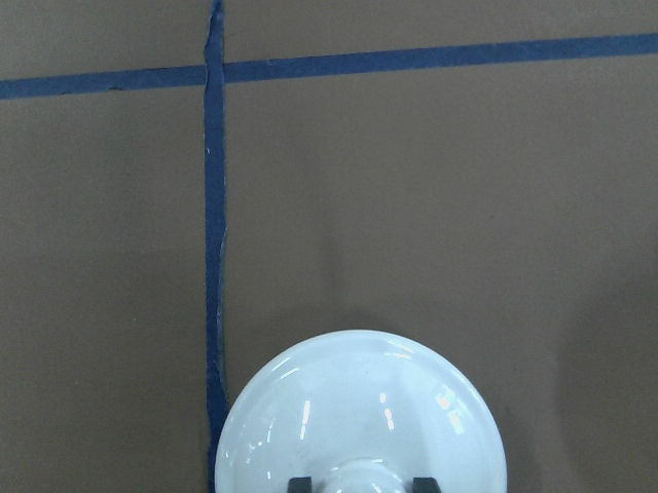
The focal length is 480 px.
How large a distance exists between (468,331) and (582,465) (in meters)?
0.070

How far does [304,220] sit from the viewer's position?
8.35 inches

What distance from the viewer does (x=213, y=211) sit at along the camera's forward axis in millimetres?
215

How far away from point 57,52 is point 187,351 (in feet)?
0.517

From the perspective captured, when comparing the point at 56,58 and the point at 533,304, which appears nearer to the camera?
the point at 533,304

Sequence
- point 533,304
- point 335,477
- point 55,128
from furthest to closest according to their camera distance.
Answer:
point 55,128 > point 533,304 > point 335,477

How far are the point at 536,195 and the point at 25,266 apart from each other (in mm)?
232

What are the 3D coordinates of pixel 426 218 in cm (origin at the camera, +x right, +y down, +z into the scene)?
(4.2, -1.3, 20.9)

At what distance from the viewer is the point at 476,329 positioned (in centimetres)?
20.2

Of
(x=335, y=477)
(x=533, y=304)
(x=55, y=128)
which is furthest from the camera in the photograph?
(x=55, y=128)

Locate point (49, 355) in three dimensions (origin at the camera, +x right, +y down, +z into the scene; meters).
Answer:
(-0.125, 0.048, 0.213)

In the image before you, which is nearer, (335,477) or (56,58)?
(335,477)

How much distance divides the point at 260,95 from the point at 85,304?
0.124 meters

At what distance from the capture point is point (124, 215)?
21.8cm

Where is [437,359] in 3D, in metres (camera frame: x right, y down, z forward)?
(0.043, 0.044, 0.190)

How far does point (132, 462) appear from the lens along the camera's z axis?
20.5 centimetres

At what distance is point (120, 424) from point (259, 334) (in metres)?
0.072

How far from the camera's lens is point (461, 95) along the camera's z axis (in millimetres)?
214

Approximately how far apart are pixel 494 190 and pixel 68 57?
0.687 ft

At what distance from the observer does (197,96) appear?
22.2 centimetres

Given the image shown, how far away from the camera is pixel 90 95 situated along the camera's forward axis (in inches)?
8.88

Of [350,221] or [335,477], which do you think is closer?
[335,477]

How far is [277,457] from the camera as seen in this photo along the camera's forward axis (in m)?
0.187
